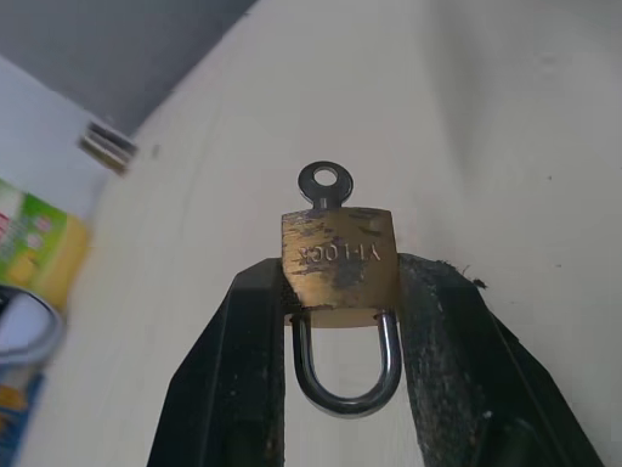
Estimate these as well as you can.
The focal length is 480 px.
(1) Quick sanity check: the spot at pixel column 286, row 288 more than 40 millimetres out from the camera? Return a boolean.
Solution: true
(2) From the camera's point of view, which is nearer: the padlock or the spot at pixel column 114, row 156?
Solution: the padlock
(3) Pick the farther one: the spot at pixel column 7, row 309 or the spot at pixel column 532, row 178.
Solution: the spot at pixel column 7, row 309
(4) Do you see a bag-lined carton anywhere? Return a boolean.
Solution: false
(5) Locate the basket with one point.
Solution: not in the image
